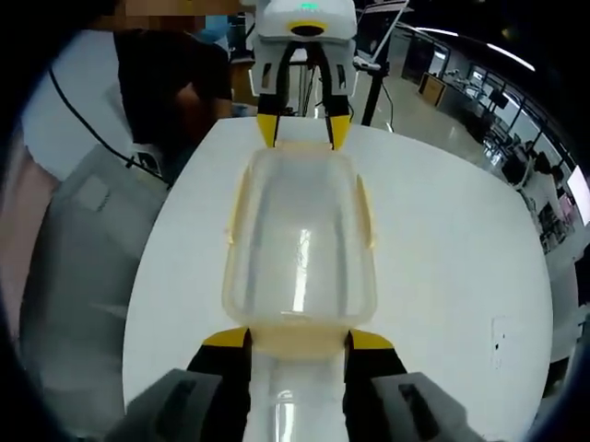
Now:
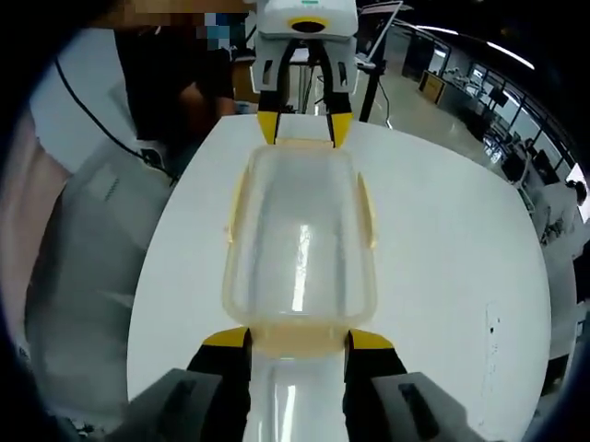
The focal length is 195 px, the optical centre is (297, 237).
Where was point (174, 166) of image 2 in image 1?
[170, 170]
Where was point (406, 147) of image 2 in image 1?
[412, 152]
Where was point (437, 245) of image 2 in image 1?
[447, 257]
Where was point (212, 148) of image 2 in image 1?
[208, 153]
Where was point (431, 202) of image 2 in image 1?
[440, 210]
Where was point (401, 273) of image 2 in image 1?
[411, 289]
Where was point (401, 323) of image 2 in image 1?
[410, 343]
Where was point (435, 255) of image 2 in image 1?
[445, 268]
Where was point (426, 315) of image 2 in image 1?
[435, 332]
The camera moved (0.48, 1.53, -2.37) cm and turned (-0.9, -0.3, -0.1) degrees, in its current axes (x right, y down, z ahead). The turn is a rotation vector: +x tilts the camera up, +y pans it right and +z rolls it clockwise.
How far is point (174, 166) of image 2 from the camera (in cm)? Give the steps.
In image 1: (170, 170)
Lens distortion: too large to triangulate
Depth by eye ~ 69.4 cm
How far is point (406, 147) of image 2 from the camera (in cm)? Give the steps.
In image 1: (412, 152)
Lens distortion: too large to triangulate
Depth by eye ~ 38.1 cm
